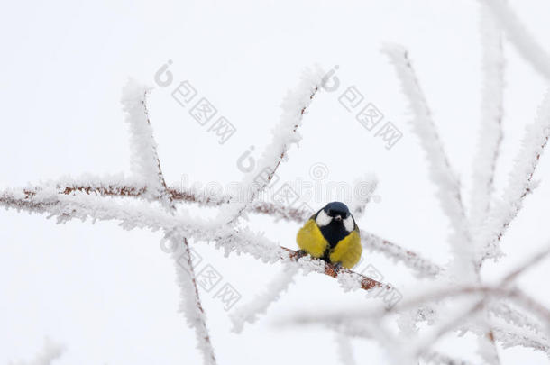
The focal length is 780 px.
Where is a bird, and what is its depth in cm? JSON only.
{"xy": [331, 236], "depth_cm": 77.9}
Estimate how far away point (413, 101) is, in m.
0.31
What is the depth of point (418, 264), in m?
0.48
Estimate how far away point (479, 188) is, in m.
0.35
